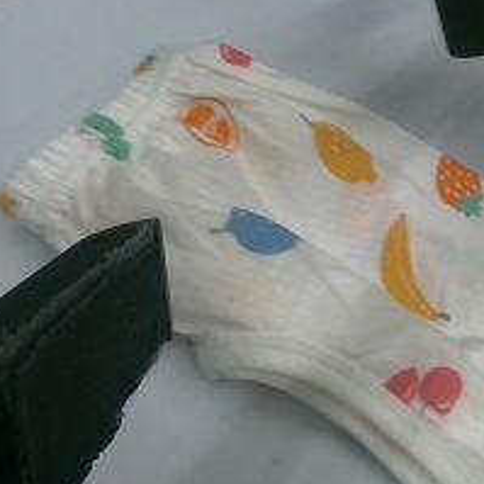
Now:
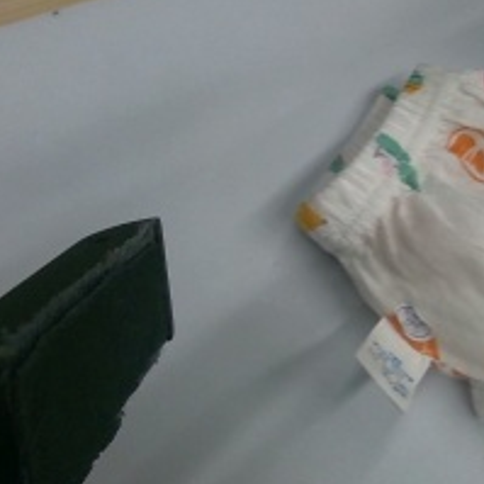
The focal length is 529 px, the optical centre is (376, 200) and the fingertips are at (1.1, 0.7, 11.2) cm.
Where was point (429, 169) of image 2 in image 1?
[149, 140]
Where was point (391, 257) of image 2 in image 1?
[85, 225]
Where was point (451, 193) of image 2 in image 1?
[169, 159]
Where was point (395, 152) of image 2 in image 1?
[105, 128]
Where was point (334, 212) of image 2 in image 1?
[25, 192]
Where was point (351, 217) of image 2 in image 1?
[43, 194]
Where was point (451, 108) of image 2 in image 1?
[178, 81]
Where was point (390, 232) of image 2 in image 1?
[83, 201]
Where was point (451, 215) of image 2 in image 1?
[163, 179]
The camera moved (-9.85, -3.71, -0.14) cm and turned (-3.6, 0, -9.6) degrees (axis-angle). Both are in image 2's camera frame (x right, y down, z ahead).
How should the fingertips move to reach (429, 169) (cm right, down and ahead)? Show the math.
In image 1: (149, 140)
Lens distortion: small
With the camera's turn undone = (149, 140) rotated by (3.6, 0, 9.6) degrees = (163, 69)
Disparity in x = 163 - 429 = -266 px
Pixels from centre = 163 - 376 = -213 px
Depth = (focal length * move right - pixels from centre * move ahead) / disparity = (529 * (-9.85) - (-213) * (-0.14)) / (-266) = (-5210.65 - 29.82) / (-266) = -5240.47 / (-266) = 19.7 cm
Right of the camera = (x - centre x) * depth / focal length = (429 - 376) * 19.7 / 529 = 2.0 cm
Down from the camera = (y - centre y) * depth / focal length = (169 - 200) * 19.7 / 529 = -1.2 cm
From the fingertips = (right, down, depth) - fingertips = (2.0, -1.2, 19.7) - (1.1, 0.7, 11.2) = (0.9, -1.9, 8.5) cm
Between the fingers? no
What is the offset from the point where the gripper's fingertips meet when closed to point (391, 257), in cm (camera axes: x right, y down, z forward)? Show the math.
In image 1: (85, 225)
Lens distortion: small
With the camera's turn undone = (85, 225) rotated by (3.6, 0, 9.6) degrees = (87, 143)
Disparity in x = 87 - 391 = -304 px
Pixels from centre = 87 - 376 = -289 px
Depth = (focal length * move right - pixels from centre * move ahead) / disparity = (529 * (-9.85) - (-289) * (-0.14)) / (-304) = (-5210.65 - 40.46) / (-304) = -5251.11 / (-304) = 17.3 cm
Right of the camera = (x - centre x) * depth / focal length = (391 - 376) * 17.3 / 529 = 0.5 cm
Down from the camera = (y - centre y) * depth / focal length = (257 - 200) * 17.3 / 529 = 1.9 cm
From the fingertips = (right, down, depth) - fingertips = (0.5, 1.9, 17.3) - (1.1, 0.7, 11.2) = (-0.6, 1.2, 6.1) cm
Between the fingers? no
